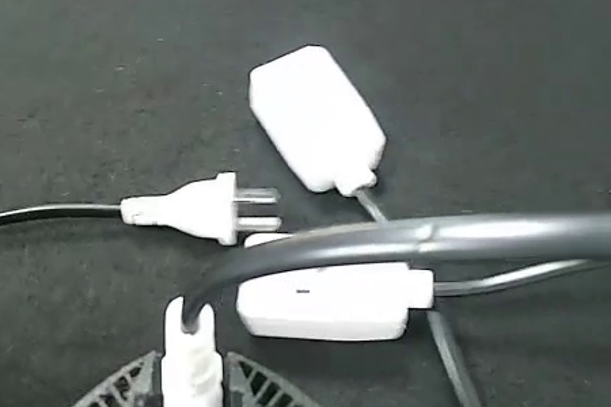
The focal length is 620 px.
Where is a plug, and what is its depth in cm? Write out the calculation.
Position in the image: (190, 400)
Endpoints: (162, 389), (223, 384)
Apparent span = √((223 - 162)² + (389 - 384)²) = 61 px
Actual span ≈ 1.2 cm
Depth = focal length × actual span / apparent span = 620 × 1.2 / 61 = 12.2 cm
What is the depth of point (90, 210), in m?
0.230
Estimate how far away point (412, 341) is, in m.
0.200
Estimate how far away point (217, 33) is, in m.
0.275
